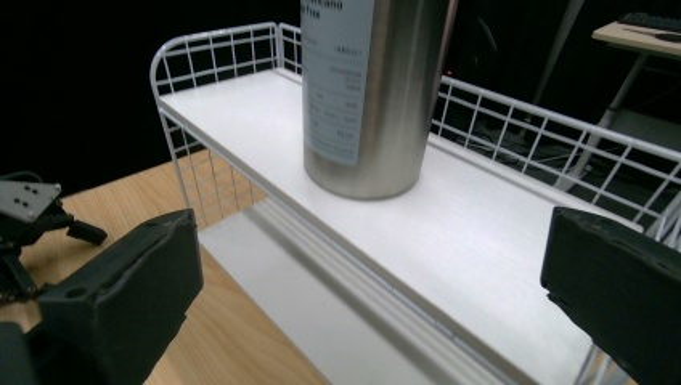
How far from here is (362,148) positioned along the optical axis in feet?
0.677

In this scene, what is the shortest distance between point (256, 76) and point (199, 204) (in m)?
0.223

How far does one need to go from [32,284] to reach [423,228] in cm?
39.7

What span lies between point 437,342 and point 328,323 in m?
0.113

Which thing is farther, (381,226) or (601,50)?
(601,50)

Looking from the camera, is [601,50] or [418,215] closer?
[418,215]

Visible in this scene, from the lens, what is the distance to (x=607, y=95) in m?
1.753

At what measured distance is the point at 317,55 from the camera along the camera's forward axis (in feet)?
0.613

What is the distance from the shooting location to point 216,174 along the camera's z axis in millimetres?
582

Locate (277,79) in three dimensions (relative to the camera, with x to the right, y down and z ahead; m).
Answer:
(-0.071, -0.128, 0.395)

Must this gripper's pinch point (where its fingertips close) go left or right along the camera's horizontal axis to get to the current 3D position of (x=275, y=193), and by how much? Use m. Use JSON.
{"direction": "left", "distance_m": 0.054}

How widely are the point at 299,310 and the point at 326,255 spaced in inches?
3.26

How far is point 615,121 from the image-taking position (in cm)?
157.3

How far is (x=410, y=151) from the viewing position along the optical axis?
0.216 m

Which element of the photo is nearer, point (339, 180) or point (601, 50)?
point (339, 180)

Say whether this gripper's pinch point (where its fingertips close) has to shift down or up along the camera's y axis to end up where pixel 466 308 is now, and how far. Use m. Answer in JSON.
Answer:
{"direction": "down", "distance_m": 0.050}

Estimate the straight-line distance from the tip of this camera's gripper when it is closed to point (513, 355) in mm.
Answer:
101

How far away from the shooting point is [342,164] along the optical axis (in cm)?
21.7

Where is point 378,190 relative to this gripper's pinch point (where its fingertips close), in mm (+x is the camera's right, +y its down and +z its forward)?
(16, -8, 113)

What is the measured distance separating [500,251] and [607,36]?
53.17 inches

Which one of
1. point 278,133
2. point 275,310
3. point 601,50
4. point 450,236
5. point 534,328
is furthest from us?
point 601,50

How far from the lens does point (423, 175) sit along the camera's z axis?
0.258 metres

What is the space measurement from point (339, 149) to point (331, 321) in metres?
0.226

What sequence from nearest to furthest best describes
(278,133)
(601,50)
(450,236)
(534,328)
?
1. (534,328)
2. (450,236)
3. (278,133)
4. (601,50)

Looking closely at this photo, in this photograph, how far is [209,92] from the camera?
360mm

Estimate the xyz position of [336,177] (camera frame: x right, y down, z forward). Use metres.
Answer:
(-0.002, -0.010, 0.224)

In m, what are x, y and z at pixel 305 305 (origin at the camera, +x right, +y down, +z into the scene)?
(-0.037, 0.124, 0.382)
